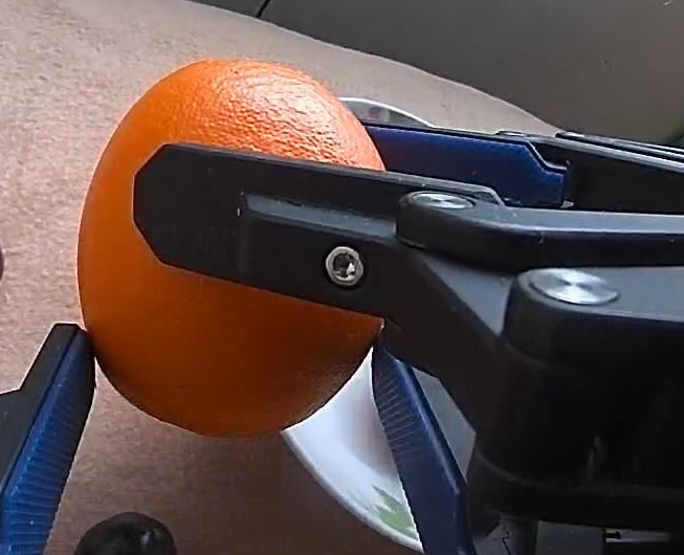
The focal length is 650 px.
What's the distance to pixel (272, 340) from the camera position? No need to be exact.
Pixel (272, 340) sits about 4 in away.

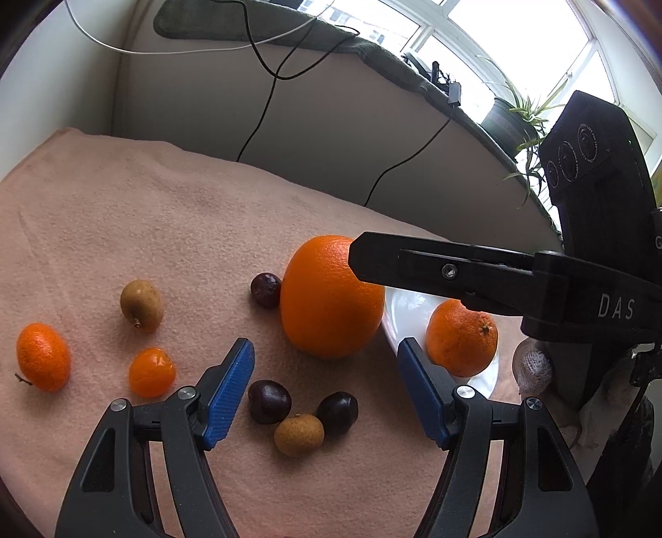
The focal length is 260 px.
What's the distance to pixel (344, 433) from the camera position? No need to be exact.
Pixel (344, 433) sits about 5 in away.

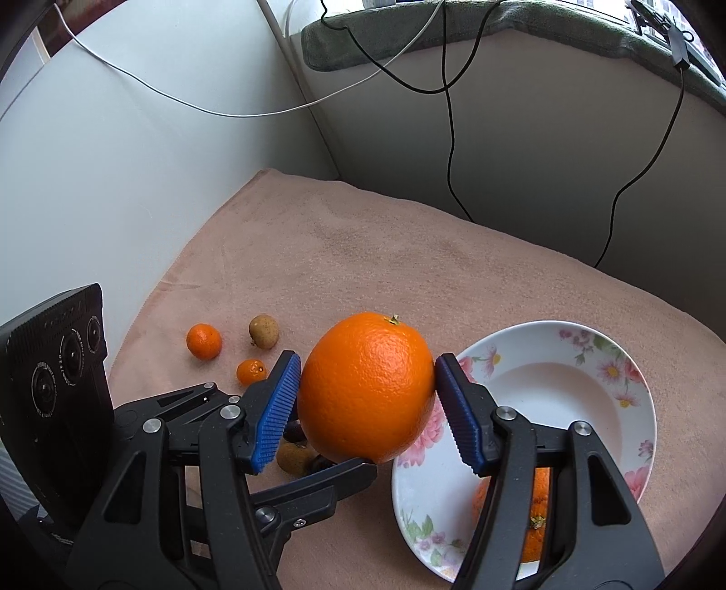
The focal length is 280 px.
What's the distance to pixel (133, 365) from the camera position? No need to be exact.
Pixel (133, 365) sits about 11 in away.

